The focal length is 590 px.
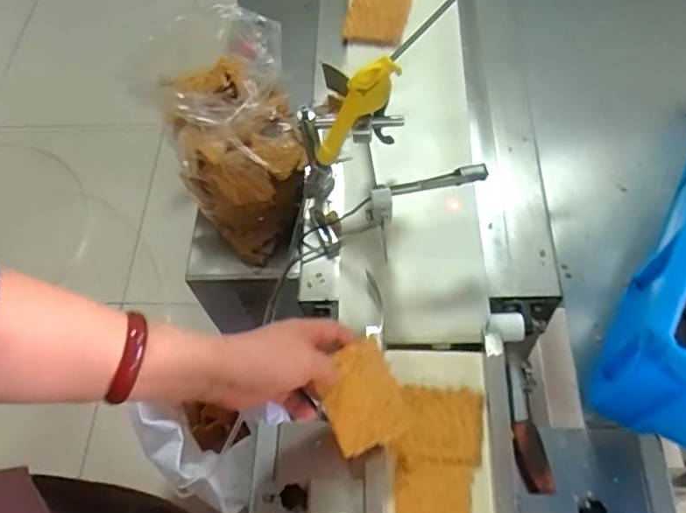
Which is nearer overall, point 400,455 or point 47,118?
point 400,455

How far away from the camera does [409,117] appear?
31.41 inches

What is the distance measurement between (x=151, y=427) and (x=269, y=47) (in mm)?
655

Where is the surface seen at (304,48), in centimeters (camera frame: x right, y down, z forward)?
(-6.7, -36.3, 103.0)

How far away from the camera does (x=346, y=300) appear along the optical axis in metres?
0.659

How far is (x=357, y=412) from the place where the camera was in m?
0.528

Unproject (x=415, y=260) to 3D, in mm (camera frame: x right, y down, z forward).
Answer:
(83, 5, 677)

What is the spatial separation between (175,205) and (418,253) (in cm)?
94.1

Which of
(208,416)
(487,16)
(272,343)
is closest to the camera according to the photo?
(272,343)

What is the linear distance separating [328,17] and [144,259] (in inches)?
31.47

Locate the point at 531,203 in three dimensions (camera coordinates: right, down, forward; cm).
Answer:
(22.6, -6.4, 70.8)

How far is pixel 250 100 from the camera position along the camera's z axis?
2.232 feet

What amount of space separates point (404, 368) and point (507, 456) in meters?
0.129

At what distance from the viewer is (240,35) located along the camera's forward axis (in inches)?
29.78

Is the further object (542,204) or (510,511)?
(542,204)

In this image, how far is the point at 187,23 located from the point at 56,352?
1.653ft

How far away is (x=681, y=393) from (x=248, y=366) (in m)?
0.306

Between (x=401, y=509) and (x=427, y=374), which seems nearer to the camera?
(x=401, y=509)

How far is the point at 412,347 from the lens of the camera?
25.23 inches

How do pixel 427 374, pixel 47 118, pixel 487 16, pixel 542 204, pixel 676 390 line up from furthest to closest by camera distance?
pixel 47 118 → pixel 487 16 → pixel 542 204 → pixel 427 374 → pixel 676 390

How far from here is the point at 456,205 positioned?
0.698 m

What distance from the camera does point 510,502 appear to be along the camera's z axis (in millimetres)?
523

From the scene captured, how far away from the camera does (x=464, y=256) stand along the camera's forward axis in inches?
26.31
